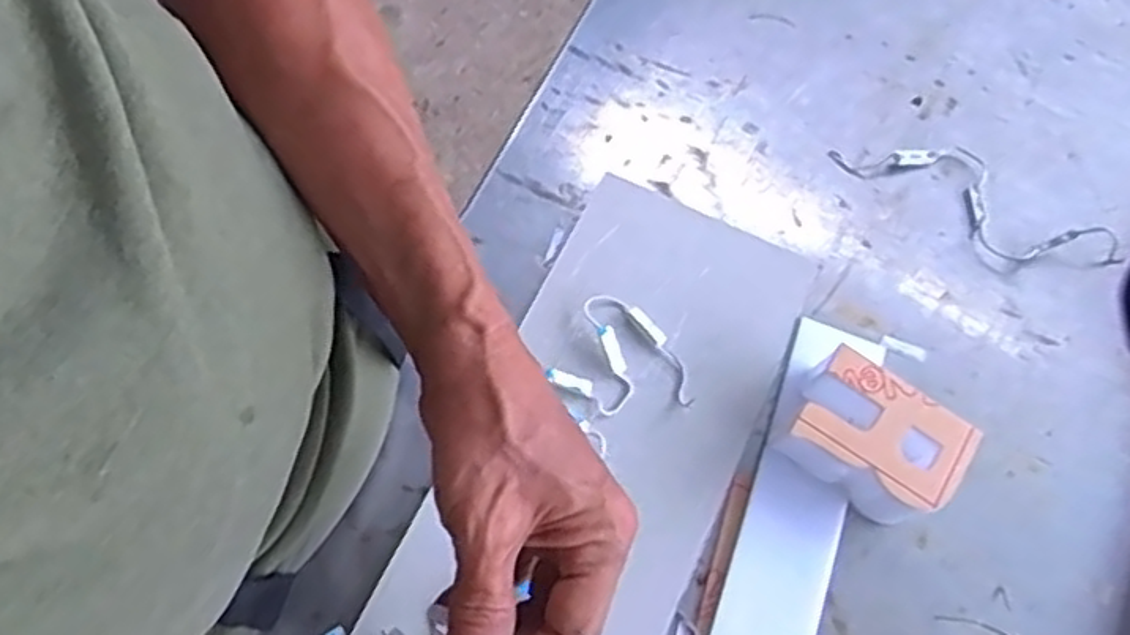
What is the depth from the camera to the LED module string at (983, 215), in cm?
55.9
